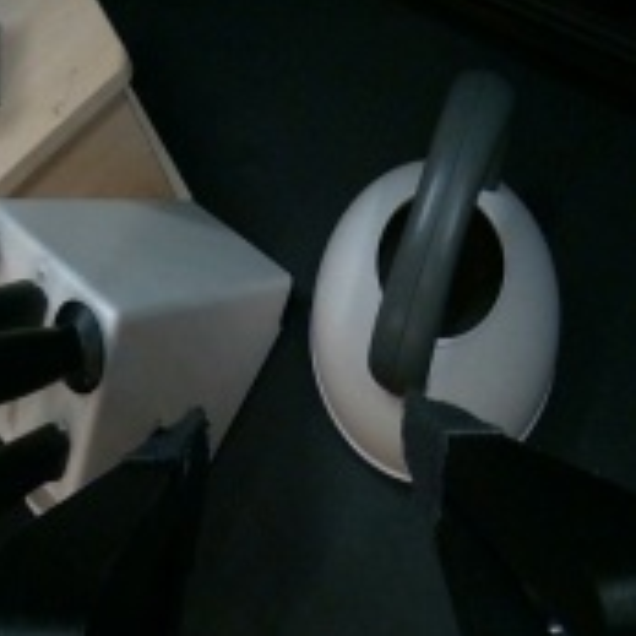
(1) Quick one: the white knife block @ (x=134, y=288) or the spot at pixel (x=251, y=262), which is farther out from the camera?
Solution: the spot at pixel (x=251, y=262)
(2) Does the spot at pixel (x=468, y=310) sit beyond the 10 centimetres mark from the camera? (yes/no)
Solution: yes
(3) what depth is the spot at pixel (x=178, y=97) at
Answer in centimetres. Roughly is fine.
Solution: 38 centimetres
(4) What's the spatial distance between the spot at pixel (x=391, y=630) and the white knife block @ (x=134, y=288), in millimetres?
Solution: 174 millimetres
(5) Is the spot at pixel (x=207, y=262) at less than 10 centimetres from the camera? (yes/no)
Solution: no
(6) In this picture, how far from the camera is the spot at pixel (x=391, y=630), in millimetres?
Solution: 278 millimetres
